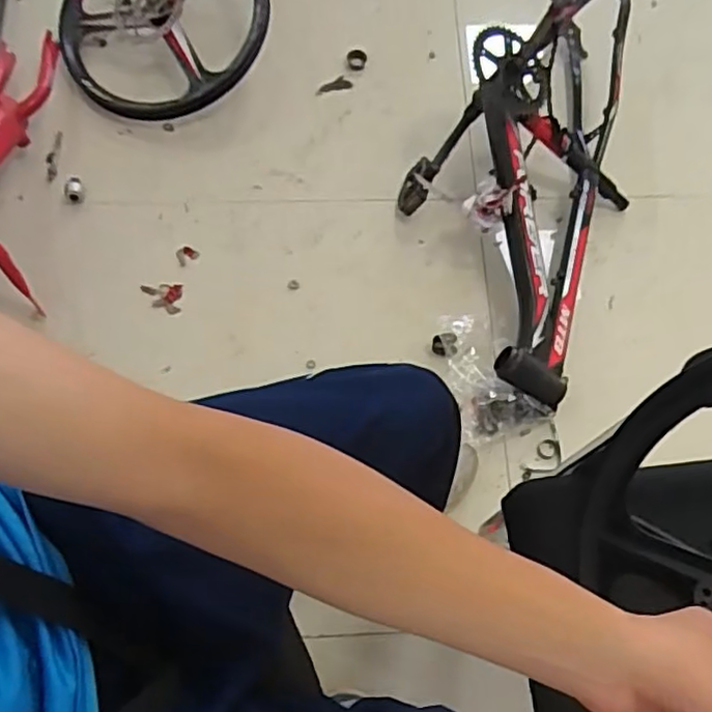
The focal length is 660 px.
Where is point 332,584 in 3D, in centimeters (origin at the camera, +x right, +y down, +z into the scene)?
(-1.2, 11.8, 33.0)

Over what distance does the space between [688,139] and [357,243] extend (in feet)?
2.76

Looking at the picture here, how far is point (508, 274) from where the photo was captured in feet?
4.30

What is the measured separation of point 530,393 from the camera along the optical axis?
113.0 centimetres

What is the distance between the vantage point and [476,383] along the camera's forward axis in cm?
114.5

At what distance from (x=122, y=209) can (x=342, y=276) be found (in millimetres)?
427

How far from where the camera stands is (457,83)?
1468 mm

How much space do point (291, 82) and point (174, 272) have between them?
1.686 feet

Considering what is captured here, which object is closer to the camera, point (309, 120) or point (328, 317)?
point (328, 317)

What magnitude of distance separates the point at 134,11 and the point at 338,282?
688 mm

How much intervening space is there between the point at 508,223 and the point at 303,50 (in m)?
0.65

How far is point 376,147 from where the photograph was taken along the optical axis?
4.712 ft

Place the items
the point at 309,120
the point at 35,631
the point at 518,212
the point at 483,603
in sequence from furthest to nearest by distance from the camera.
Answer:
the point at 309,120 > the point at 518,212 > the point at 35,631 > the point at 483,603

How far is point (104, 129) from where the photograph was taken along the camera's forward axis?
141.3cm

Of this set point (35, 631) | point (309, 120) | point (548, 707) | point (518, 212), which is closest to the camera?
point (35, 631)

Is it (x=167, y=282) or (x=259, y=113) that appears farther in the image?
(x=259, y=113)

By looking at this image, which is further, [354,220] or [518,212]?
[354,220]

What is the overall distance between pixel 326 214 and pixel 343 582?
1.09 meters

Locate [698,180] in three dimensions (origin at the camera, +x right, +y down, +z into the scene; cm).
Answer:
(78.8, -39.2, 156.8)

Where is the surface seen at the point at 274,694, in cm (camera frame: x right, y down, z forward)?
(-6.9, 28.5, 52.2)

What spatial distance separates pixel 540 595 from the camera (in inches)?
12.49

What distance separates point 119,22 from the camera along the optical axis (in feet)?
4.75

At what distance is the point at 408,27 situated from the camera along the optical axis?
1564 mm
